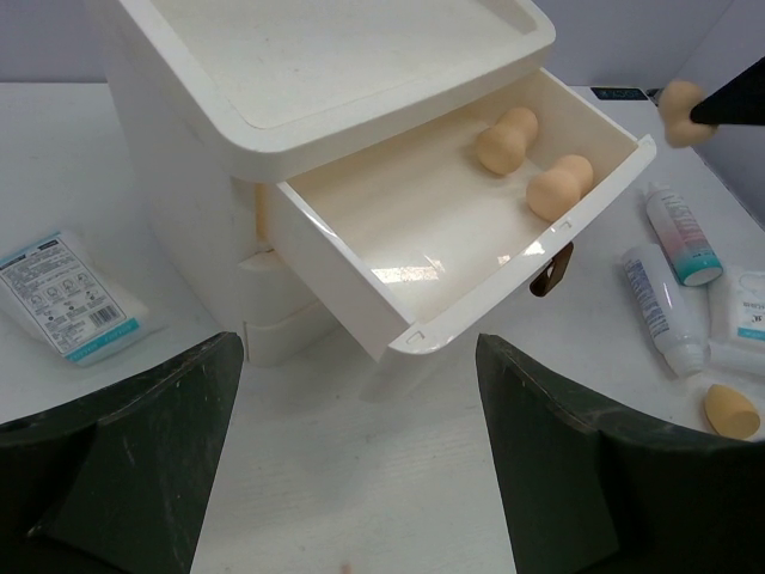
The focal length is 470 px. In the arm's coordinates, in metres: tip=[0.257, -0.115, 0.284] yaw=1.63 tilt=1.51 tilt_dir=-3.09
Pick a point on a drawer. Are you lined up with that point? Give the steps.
Drawer: pixel (407, 226)
Spot straight below the gripper: (296, 509)
Offset right in the image ≈ 0.049 m
Offset up in the image ≈ 0.153 m
Image right, in the arm's axes = (cos(yaw), sin(yaw)) = (cos(1.63), sin(1.63)) = (-0.059, 0.998)
Image up, in the arm's axes = (-sin(yaw), cos(yaw)) = (-0.998, -0.059)
Move = offset right * image right + offset up * image up = 0.049 * (-0.059, 0.998) + 0.153 * (-0.998, -0.059) = (-0.156, 0.040) m
New position = tip + move = (0.257, -0.115) + (-0.156, 0.040) = (0.101, -0.075) m
Length of the move = sqrt((-0.156)^2 + 0.040^2) = 0.161 m
Lined up (within 0.02 m)? 0.161 >= 0.02, so no
